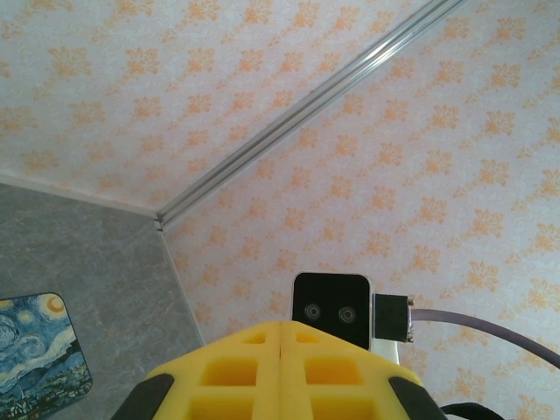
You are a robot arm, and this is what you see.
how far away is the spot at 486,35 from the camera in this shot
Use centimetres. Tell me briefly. Maybe 67.0 cm.
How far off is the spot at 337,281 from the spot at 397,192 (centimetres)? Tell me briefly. Estimated: 55.1 cm.
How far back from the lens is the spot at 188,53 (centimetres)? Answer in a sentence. Its depth is about 54.1 cm.
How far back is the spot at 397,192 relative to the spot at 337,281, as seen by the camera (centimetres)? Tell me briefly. Roughly 50.3 cm farther from the camera.
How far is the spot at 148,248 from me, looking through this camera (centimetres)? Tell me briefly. Around 74.0 cm.
